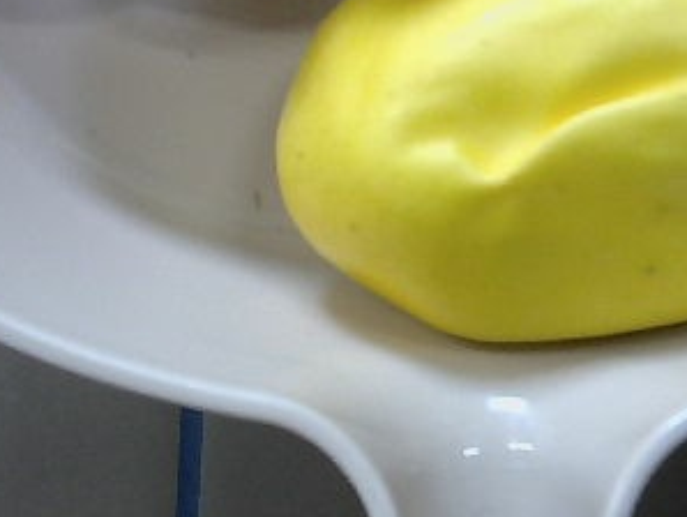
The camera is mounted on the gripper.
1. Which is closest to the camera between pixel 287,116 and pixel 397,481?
pixel 397,481
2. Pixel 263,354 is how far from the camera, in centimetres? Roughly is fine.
15 cm
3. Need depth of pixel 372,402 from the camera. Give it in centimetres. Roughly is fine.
14 cm
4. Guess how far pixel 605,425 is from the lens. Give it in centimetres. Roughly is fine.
13 cm
